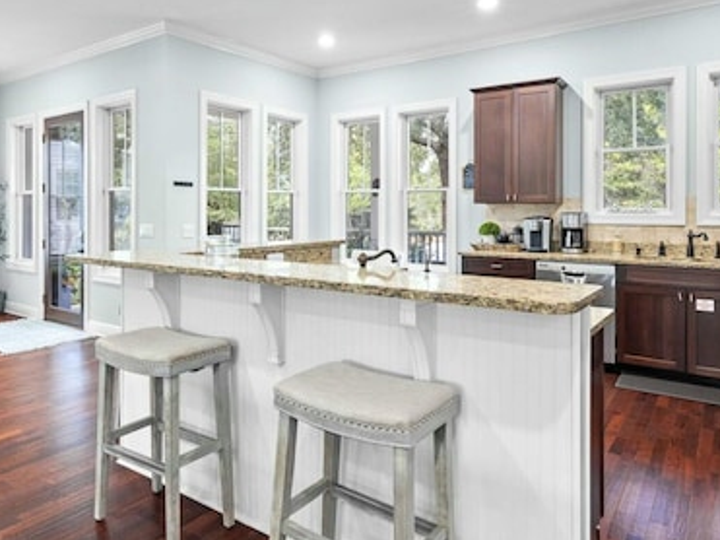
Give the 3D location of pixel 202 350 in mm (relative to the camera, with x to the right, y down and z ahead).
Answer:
(-635, 315, 2291)

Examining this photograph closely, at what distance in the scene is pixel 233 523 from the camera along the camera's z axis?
245 cm

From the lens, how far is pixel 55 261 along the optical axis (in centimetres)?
627

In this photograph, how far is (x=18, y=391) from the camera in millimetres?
3995

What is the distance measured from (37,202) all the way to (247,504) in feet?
17.3

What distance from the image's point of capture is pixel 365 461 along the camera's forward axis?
209 cm

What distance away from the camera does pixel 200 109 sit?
5.14m

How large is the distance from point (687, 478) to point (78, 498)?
2.89 m

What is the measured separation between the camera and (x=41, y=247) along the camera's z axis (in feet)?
20.6

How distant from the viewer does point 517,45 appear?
5222 millimetres

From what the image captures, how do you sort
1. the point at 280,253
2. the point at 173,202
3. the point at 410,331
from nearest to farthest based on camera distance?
the point at 410,331 → the point at 280,253 → the point at 173,202

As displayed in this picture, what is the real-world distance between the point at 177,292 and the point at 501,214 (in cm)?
365

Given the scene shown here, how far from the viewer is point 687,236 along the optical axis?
4557mm

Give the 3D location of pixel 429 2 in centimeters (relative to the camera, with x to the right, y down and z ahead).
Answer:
(56, -217, 441)

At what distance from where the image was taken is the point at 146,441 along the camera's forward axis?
2.88m

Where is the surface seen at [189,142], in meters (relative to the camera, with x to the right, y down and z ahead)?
(-1.58, -1.18, 5.06)

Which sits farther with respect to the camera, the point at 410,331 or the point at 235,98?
the point at 235,98

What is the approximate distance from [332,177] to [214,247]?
3.44 meters

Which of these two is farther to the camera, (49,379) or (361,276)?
(49,379)

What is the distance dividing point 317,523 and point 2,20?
16.2 ft

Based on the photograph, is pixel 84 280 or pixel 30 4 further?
pixel 84 280

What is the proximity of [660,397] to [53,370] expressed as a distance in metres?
4.55

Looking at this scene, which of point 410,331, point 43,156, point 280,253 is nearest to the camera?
point 410,331
